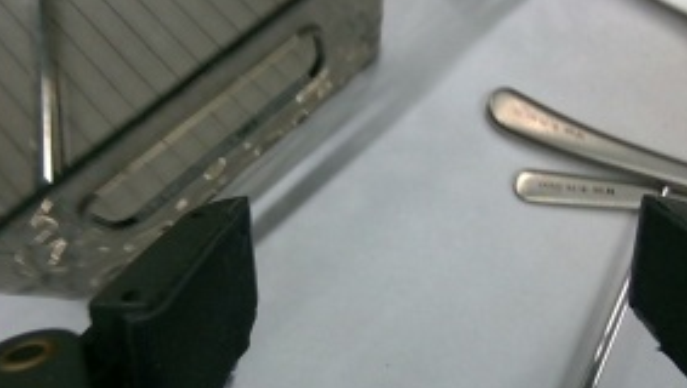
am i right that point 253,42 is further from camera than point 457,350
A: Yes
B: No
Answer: B
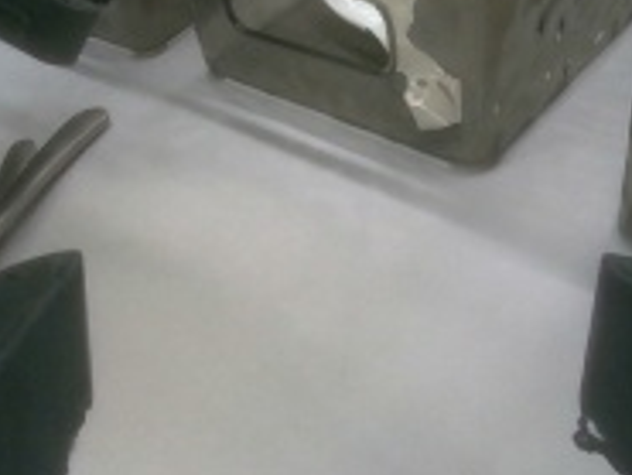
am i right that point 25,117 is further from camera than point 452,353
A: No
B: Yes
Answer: B
